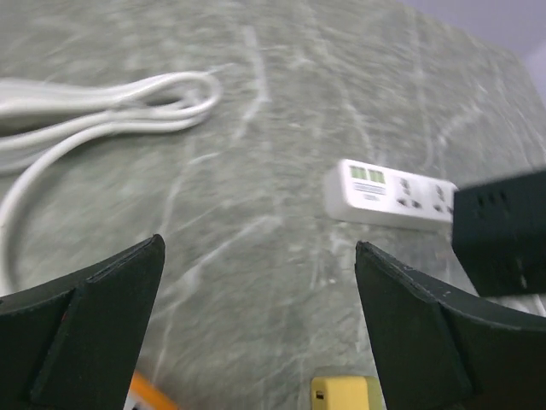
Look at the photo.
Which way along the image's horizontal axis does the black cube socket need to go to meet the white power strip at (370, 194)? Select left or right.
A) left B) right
A) left
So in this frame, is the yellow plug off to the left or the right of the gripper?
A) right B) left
A) right
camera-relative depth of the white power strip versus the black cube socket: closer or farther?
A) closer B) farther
B) farther
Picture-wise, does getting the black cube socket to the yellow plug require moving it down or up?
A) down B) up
A) down
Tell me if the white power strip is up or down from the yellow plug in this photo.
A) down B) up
B) up
